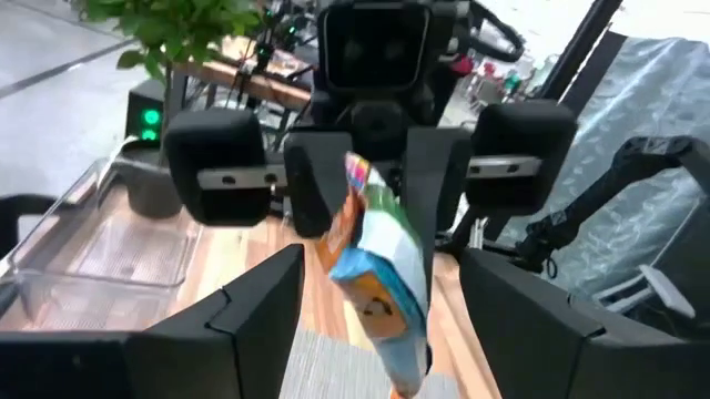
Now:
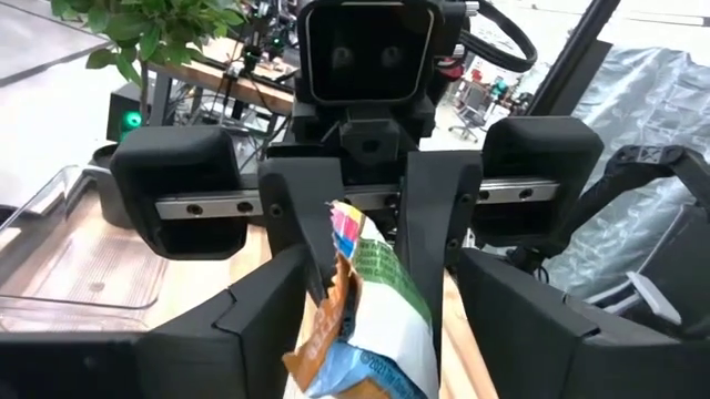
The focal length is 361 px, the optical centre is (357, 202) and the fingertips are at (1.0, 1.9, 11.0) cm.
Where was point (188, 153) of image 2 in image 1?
[226, 130]
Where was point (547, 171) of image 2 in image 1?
[531, 149]
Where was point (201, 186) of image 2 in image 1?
[233, 162]
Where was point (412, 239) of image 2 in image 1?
[410, 202]
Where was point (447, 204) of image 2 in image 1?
[440, 173]
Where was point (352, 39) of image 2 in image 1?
[360, 35]
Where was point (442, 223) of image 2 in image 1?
[435, 187]
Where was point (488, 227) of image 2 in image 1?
[481, 200]
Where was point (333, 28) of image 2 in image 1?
[345, 26]
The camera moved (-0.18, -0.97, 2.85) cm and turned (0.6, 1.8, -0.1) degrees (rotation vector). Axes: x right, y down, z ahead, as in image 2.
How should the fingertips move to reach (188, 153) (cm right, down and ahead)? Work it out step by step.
In image 1: (226, 130)
Lens distortion: small
Without the rotation = (226, 130) rotated by (-0.6, -1.8, 0.1) degrees = (213, 133)
Disparity in x = 213 - 188 = 25 px
Pixels from centre = 213 - 357 = -144 px
Depth = (focal length * move right - pixels from centre * move ahead) / disparity = (361 * (-0.18) - (-144) * 2.85) / 25 = (-64.98 - (-410.4)) / 25 = 345.42 / 25 = 13.8 cm
Right of the camera = (x - centre x) * depth / focal length = (188 - 357) * 13.8 / 361 = -6.5 cm
Down from the camera = (y - centre y) * depth / focal length = (153 - 202) * 13.8 / 361 = -1.9 cm
Offset = (right, down, depth) - fingertips = (-6.5, -1.9, 13.8) - (1.0, 1.9, 11.0) = (-7.5, -3.8, 2.8) cm
If I closed now, would that point be between the fingertips? no
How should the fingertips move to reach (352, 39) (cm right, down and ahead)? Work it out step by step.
In image 1: (360, 35)
Lens distortion: small
Without the rotation = (360, 35) rotated by (-0.6, -1.8, 0.1) degrees = (349, 40)
Disparity in x = 349 - 352 = -3 px, too small to triangulate
Depth by eye ≈ 13.8 cm
Right of the camera = (x - centre x) * depth / focal length = (352 - 357) * 13.8 / 361 = -0.2 cm
Down from the camera = (y - centre y) * depth / focal length = (39 - 202) * 13.8 / 361 = -6.2 cm
Offset = (right, down, depth) - fingertips = (-0.2, -6.2, 13.8) - (1.0, 1.9, 11.0) = (-1.2, -8.1, 2.8) cm
If I closed now, would that point be between the fingertips? no
